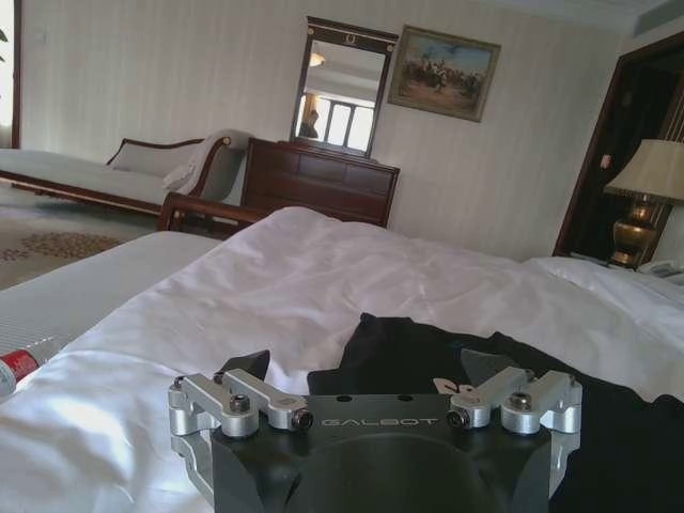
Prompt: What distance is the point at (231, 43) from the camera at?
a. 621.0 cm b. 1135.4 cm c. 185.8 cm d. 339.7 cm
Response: d

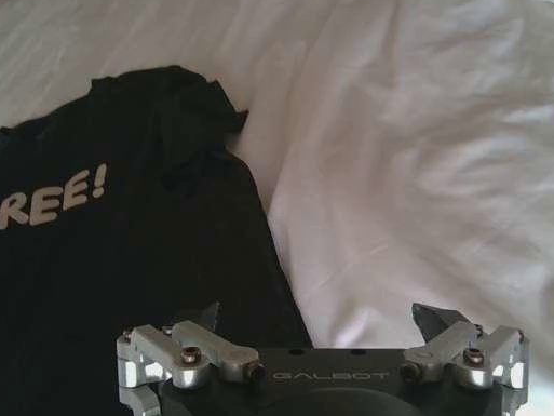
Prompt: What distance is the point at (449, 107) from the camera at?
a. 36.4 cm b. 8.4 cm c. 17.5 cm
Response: a

